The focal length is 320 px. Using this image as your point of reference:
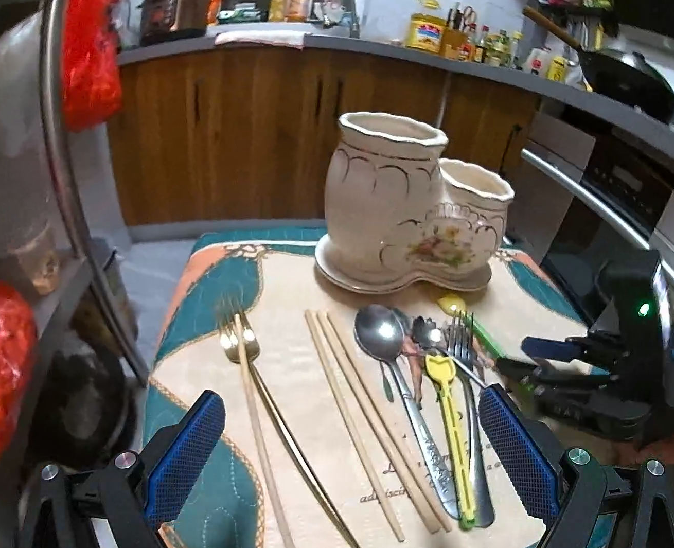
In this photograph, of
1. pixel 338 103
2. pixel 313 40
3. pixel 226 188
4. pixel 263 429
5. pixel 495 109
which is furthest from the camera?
pixel 226 188

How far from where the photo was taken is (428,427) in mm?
193

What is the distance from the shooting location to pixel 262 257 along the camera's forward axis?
318 mm

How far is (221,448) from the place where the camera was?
0.17m

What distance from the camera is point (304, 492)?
0.15 meters

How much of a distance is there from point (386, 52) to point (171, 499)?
1.11 meters

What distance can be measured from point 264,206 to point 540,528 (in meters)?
1.19

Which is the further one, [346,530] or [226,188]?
[226,188]

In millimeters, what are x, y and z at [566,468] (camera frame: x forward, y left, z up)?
(54, -60, -49)

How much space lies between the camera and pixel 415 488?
15.6cm

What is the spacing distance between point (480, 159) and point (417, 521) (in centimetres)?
88.8

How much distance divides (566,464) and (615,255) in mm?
561

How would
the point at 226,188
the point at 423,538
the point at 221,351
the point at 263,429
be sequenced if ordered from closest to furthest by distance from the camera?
the point at 423,538 < the point at 263,429 < the point at 221,351 < the point at 226,188

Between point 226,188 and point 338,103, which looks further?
point 226,188

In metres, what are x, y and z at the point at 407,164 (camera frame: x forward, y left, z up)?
(0.208, -0.048, 0.077)

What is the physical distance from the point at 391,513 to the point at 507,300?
25.5cm

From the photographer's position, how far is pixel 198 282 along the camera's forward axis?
280mm

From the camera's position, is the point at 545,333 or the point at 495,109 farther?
the point at 495,109

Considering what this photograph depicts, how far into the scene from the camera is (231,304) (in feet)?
0.86

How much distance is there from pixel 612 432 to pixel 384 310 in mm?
202

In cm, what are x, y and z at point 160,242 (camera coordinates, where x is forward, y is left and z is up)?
(117.9, 73.9, 14.7)

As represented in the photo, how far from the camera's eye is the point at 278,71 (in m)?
0.85

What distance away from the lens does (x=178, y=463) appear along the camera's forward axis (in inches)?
2.78
